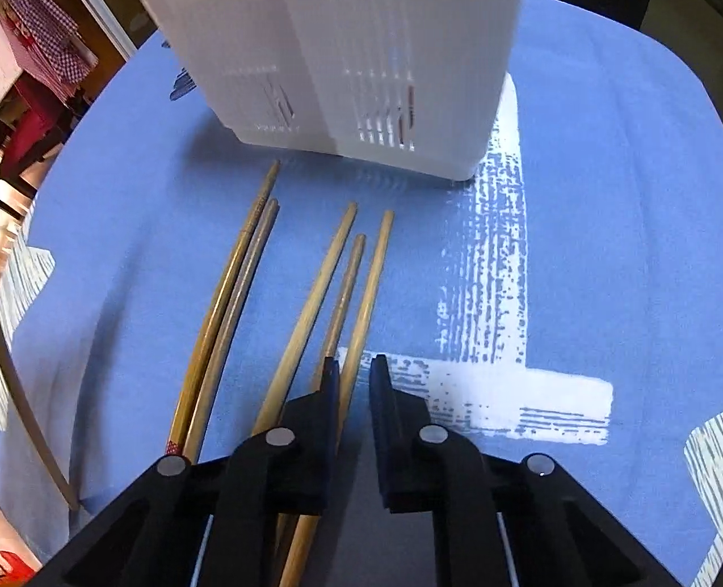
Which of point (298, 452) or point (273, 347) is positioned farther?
point (273, 347)

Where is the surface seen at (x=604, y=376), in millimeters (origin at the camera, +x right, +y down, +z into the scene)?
(104, 36, 120)

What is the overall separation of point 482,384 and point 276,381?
0.269 ft

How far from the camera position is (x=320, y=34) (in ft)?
0.301

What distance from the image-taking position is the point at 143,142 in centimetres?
20.0

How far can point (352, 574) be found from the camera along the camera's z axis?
110 millimetres

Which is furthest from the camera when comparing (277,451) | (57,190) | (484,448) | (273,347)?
(57,190)

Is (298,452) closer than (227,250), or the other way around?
(298,452)

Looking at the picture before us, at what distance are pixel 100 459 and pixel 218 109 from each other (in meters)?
0.200

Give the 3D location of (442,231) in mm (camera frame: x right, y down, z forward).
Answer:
(36, -27, 149)

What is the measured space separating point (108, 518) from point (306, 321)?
4.19 inches

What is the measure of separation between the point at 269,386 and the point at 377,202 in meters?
0.095

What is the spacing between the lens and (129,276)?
0.544 ft

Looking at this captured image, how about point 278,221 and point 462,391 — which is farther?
point 278,221

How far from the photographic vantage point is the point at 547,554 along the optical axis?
1.80 inches

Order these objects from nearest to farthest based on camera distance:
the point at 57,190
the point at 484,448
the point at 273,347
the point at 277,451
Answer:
the point at 277,451
the point at 484,448
the point at 273,347
the point at 57,190

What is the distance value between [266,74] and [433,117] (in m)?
0.069

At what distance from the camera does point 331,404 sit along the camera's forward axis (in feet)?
0.316

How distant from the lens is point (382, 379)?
0.109 m

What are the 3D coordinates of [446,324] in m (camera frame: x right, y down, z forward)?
(0.034, 0.013, 0.137)

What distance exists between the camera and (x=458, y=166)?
0.468 ft

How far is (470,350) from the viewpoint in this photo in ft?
0.437

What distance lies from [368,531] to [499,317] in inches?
4.00
